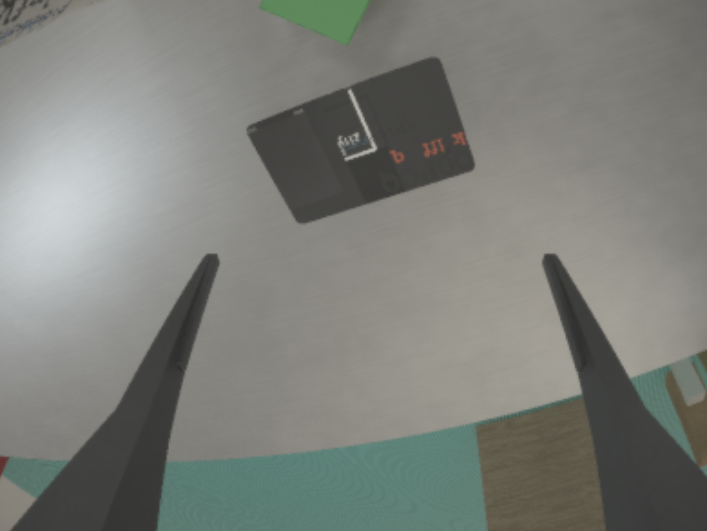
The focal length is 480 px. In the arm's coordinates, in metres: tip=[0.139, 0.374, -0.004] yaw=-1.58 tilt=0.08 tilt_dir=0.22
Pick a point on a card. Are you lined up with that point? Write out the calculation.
Card: pixel (365, 142)
Where the gripper would land: (383, 150)
Error right in the image: about -0.008 m
Error up in the image: about 0.004 m
Image right, in the arm's axes = (cos(yaw), sin(yaw)) = (cos(-1.58), sin(-1.58)) = (-0.009, -1.000)
Image up, in the arm's axes = (-sin(yaw), cos(yaw)) = (1.000, -0.009)
Move = error right * image right + error up * image up = -0.008 * (-0.009, -1.000) + 0.004 * (1.000, -0.009) = (0.004, 0.008) m
New position = tip + move = (0.139, 0.374) + (0.004, 0.008) = (0.143, 0.382) m
Length of the move = sqrt(0.004^2 + 0.008^2) = 0.009 m
Lined up (within 0.02 m)? 0.009 < 0.02, so yes
